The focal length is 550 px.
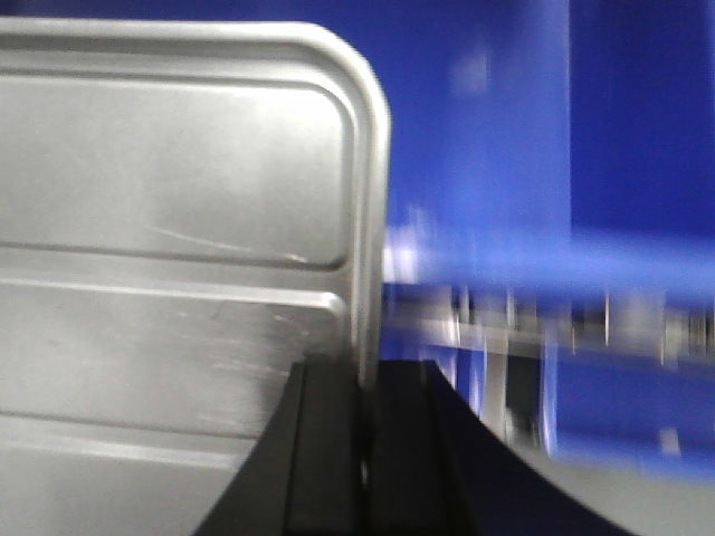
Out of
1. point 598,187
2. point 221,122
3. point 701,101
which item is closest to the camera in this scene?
point 221,122

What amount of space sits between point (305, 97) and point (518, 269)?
4.34 inches

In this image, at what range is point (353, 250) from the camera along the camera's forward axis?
11.5 cm

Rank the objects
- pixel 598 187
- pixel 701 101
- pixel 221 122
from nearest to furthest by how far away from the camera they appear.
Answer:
1. pixel 221 122
2. pixel 701 101
3. pixel 598 187

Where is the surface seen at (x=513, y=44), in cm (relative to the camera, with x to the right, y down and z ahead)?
(10.9, -14.4, 38.8)

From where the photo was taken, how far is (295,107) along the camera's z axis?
0.369ft

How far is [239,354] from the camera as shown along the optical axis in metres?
0.123

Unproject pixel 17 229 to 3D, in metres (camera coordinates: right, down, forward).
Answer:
(-0.075, -0.004, 0.122)

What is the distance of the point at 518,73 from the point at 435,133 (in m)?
0.068

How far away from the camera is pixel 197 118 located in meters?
0.116

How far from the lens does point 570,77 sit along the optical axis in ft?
1.302

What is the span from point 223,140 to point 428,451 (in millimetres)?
74

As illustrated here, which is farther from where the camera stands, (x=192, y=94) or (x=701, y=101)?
(x=701, y=101)

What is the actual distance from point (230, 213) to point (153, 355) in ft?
0.124

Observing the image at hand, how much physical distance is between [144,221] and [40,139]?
0.092 feet

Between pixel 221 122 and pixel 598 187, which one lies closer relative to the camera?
pixel 221 122

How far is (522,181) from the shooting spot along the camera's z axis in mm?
363

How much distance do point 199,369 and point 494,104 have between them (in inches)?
12.72

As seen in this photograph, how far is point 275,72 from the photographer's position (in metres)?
0.111

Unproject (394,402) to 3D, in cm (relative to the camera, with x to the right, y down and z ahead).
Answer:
(0.7, 2.6, 9.5)

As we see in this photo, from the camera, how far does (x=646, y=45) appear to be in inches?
14.69

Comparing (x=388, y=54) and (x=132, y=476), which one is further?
(x=388, y=54)

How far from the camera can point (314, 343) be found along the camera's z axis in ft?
0.387
